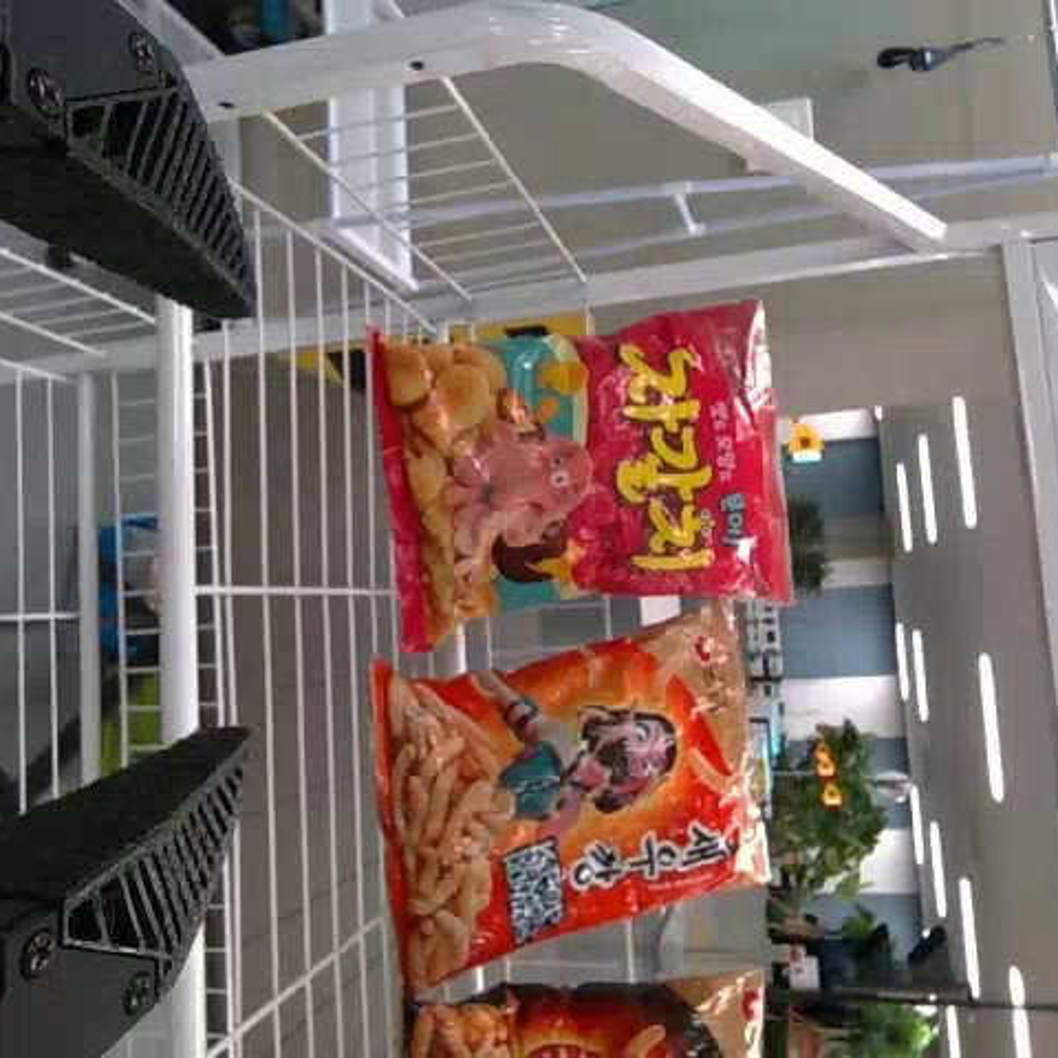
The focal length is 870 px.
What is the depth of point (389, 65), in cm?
30.1
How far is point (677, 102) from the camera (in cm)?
33.4
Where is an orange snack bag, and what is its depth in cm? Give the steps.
Position in the image: (699, 1015)
Opposite edges: (413, 1013), (763, 1013)
Size in pixels = 763 - 413 = 350 px
Actual size: about 18.2 cm
Distance = focal length * actual size / size in pixels = 870 * 18.2 / 350 = 45.2 cm
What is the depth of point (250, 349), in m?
0.58
